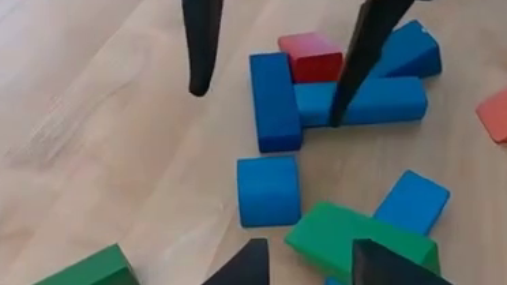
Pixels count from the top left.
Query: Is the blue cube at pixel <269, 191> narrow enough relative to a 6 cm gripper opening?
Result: Yes.
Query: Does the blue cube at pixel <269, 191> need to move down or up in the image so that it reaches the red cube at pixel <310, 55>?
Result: Up.
